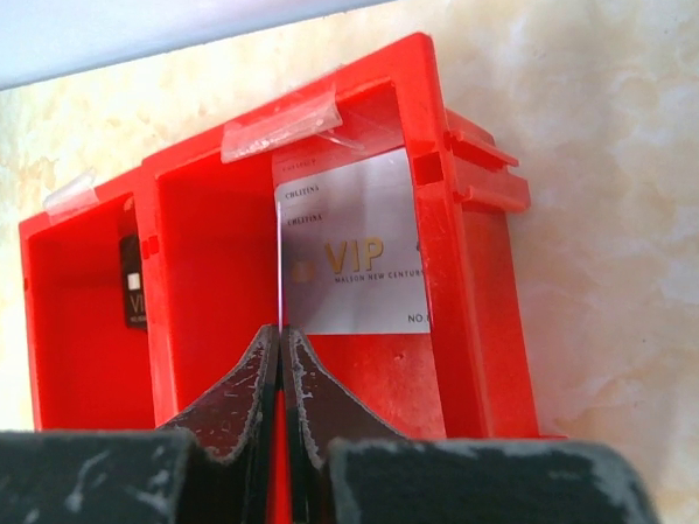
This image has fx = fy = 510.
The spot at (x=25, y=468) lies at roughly 3 centimeters from the camera.
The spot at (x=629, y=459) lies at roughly 17 centimeters from the camera.
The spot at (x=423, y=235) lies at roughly 13 centimeters from the camera.
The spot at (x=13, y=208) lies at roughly 44 centimeters from the camera.
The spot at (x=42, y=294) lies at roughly 25 centimeters from the camera.
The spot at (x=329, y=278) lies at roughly 21 centimeters from the camera.
